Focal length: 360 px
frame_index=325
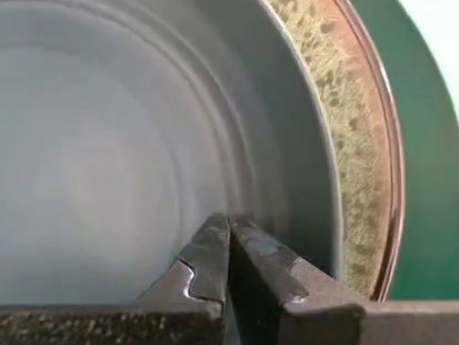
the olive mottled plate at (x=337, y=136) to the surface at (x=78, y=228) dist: 87 millimetres
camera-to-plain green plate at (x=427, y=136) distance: 116 millimetres
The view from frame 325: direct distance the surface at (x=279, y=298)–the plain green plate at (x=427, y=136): 82 millimetres
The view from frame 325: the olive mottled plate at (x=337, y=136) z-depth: 113 millimetres
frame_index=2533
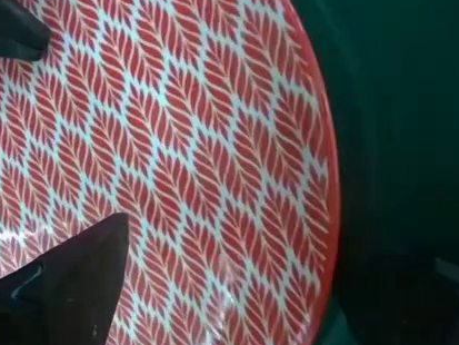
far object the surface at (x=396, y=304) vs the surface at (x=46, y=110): the surface at (x=46, y=110)
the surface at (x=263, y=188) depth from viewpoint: 105 millimetres
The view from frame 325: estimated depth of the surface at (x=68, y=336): 34 millimetres
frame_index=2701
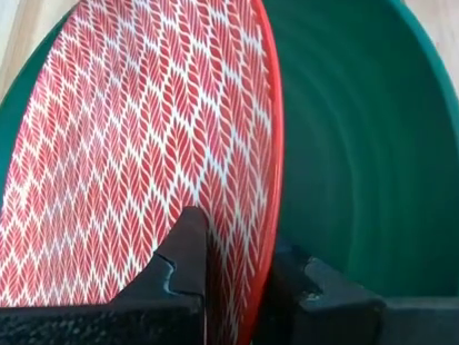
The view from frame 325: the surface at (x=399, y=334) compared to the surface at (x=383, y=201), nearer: the surface at (x=399, y=334)
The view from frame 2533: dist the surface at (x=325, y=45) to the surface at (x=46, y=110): 88 millimetres
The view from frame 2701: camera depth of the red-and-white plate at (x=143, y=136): 131 millimetres
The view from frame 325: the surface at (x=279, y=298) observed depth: 62 millimetres
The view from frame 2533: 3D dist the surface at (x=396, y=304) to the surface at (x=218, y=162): 56 millimetres
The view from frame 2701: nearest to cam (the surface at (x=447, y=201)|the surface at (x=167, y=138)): the surface at (x=167, y=138)
